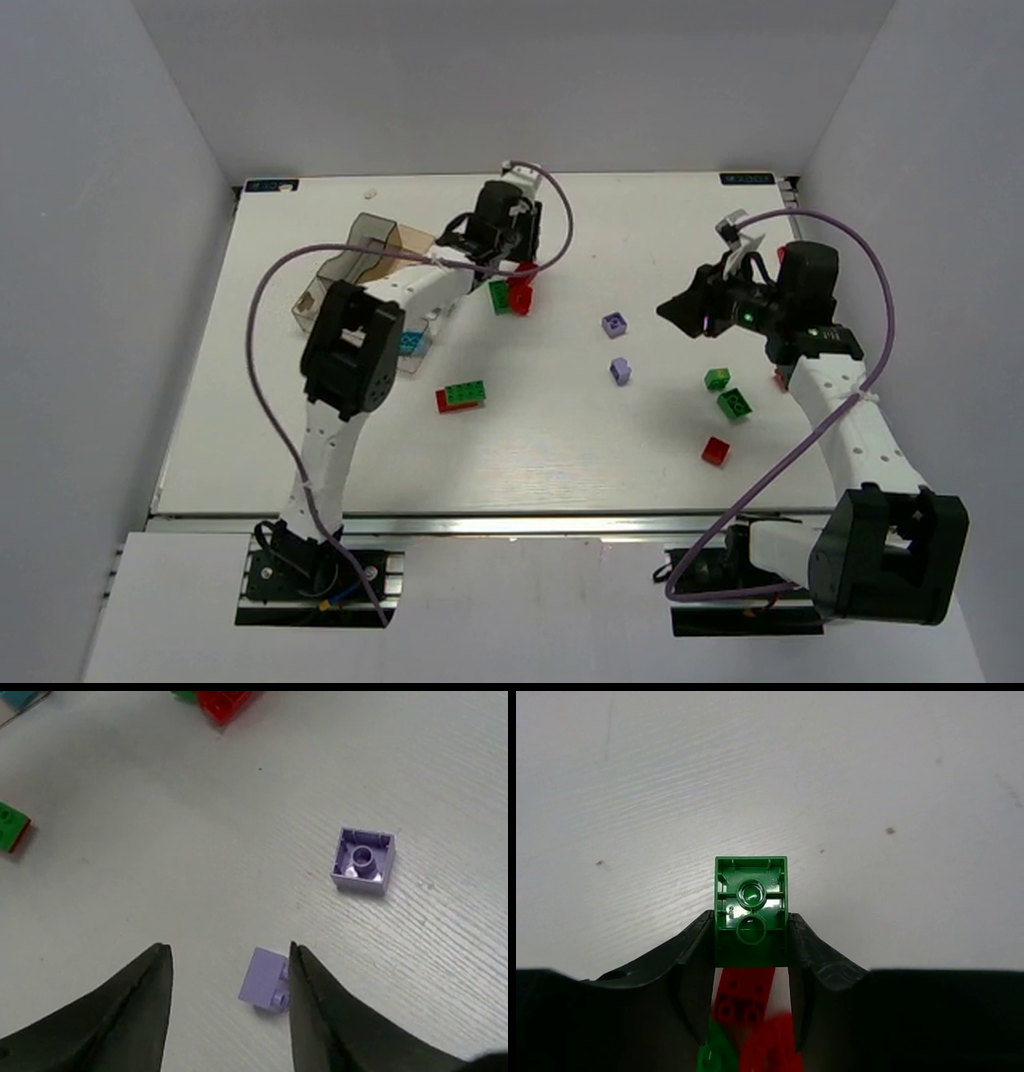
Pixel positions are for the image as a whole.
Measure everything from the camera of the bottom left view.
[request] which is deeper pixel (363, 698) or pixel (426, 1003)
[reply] Pixel (363, 698)
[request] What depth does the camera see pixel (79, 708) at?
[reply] 45.8 cm
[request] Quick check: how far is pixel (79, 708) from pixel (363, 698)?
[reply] 23.7 cm
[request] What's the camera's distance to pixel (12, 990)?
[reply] 39.2 cm
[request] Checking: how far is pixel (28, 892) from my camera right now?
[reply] 41.5 cm
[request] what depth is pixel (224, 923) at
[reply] 36.0 cm
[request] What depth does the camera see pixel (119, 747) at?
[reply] 43.2 cm
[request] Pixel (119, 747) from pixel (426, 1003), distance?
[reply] 29.8 cm
